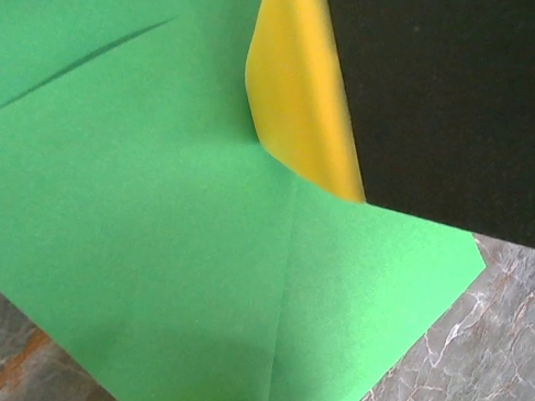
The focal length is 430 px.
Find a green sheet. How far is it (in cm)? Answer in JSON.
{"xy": [208, 283], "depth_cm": 8.9}
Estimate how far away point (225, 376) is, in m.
0.093
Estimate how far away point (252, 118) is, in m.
0.089
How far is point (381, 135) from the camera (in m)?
0.056
